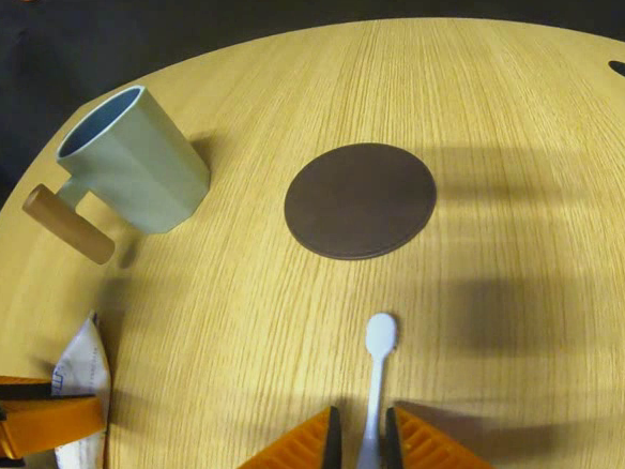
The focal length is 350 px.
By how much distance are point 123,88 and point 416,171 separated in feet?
1.98

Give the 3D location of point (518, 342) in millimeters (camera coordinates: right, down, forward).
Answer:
(101, 59, 140)

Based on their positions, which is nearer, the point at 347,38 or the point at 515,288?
the point at 515,288

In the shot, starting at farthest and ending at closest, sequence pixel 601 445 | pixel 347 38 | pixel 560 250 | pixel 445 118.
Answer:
pixel 347 38 > pixel 445 118 > pixel 560 250 > pixel 601 445

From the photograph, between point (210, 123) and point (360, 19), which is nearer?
point (210, 123)

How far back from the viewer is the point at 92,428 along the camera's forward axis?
0.15 meters

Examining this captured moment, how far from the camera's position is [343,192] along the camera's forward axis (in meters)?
0.22

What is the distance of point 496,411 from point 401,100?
0.26 m

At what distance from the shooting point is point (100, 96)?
55.4 centimetres

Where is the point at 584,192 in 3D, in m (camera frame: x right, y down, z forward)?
(0.173, -0.037, 0.170)

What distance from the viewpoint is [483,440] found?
0.12 m

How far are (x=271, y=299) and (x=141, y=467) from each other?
0.16 metres

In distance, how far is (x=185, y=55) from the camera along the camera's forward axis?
481mm

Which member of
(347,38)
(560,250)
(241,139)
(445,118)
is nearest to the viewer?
(560,250)

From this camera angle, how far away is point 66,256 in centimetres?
29.4

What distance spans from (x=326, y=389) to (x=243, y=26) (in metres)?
0.54

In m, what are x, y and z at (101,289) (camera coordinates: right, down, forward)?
(-0.182, 0.047, 0.249)

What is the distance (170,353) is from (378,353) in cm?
13.2

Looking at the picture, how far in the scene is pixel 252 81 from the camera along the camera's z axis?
0.35 metres

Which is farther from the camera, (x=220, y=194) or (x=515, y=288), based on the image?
(x=220, y=194)

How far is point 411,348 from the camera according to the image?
156 mm

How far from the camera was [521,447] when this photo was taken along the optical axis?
0.11 m

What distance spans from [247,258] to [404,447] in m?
0.15
